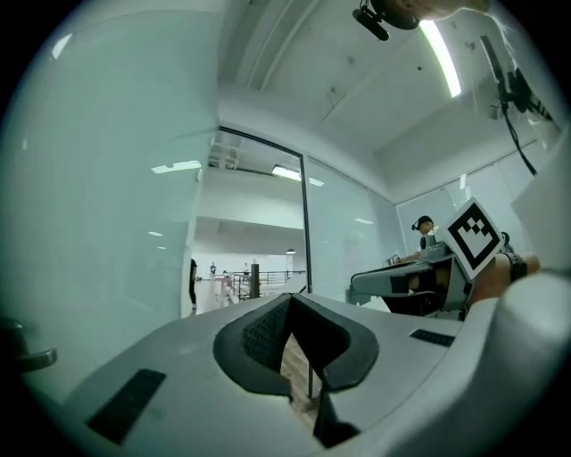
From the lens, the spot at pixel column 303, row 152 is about 133cm away.
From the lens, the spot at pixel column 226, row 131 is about 97cm away.
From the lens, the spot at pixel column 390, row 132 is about 214cm away.
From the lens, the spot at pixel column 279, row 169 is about 232cm away.
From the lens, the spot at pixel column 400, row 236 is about 228cm away.
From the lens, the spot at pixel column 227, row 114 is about 98cm away.
